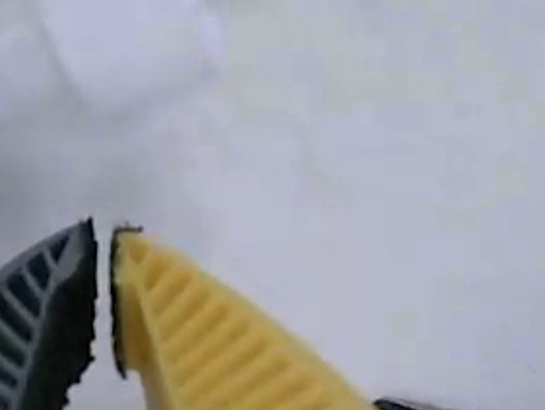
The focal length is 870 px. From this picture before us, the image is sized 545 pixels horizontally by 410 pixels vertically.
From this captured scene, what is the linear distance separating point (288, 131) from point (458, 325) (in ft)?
0.173

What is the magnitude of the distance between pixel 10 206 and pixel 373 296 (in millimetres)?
66

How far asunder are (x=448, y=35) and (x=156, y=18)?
1.76 inches

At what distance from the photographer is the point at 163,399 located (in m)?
0.104

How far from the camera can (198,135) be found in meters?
0.139

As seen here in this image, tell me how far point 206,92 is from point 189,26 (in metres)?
0.011

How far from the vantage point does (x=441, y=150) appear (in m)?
0.147

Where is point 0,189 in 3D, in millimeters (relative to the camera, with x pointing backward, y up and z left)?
(-140, 2, 44)

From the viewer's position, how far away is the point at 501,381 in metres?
0.177

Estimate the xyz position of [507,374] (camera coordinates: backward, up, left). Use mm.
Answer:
(-177, -31, -44)

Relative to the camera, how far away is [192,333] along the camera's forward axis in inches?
4.39

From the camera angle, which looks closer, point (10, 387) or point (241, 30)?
point (10, 387)

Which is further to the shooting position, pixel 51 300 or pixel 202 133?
pixel 202 133

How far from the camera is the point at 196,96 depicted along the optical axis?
5.34 inches

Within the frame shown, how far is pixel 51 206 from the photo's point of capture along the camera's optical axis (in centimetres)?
14.3

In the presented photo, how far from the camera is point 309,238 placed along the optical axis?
153mm

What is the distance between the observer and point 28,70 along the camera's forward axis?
5.09 inches

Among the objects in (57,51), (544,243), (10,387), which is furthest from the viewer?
(544,243)

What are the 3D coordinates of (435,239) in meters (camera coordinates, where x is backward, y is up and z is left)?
(-0.157, -0.006, -0.028)

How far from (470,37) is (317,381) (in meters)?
0.061

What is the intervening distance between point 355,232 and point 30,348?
0.067 meters

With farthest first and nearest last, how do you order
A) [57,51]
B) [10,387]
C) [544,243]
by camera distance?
[544,243] → [57,51] → [10,387]
